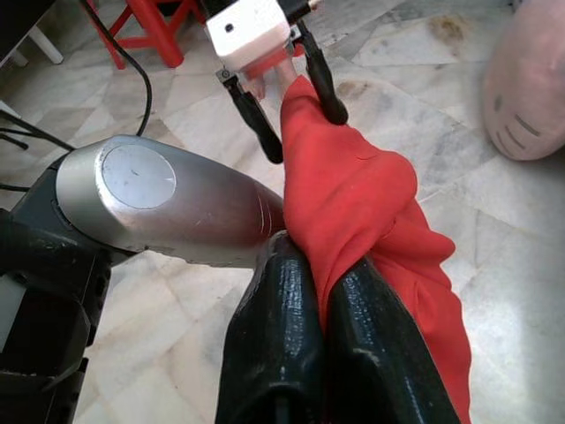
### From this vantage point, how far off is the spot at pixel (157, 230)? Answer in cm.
24.4 centimetres, roughly.

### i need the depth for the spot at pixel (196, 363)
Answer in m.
It's about 0.842 metres away.

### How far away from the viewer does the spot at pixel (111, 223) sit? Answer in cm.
Somewhere near 22.4 centimetres.

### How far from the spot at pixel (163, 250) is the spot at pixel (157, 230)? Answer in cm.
My estimate is 3.4 centimetres.

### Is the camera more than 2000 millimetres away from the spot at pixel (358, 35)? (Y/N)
N

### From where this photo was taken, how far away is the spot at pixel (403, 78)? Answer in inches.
It's about 45.0 inches away.

